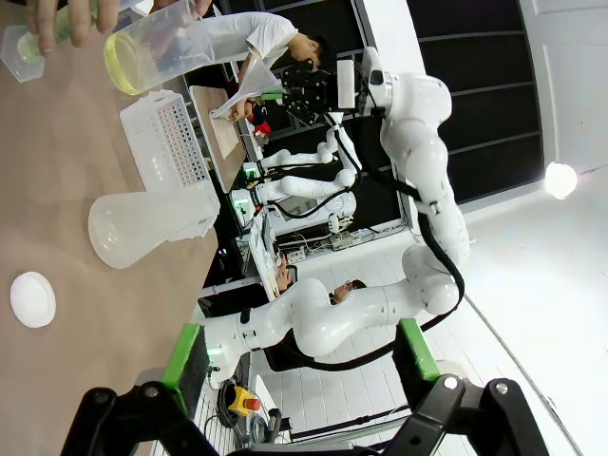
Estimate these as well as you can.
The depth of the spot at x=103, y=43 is 0.50 metres.
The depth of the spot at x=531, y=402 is 2.11 metres.
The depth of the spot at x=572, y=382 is 2.06 metres.
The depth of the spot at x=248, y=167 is 2.56 metres.
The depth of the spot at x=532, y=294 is 3.13 metres.
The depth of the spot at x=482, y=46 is 4.03 metres.
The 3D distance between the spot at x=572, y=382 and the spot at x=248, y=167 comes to 3.26 metres.
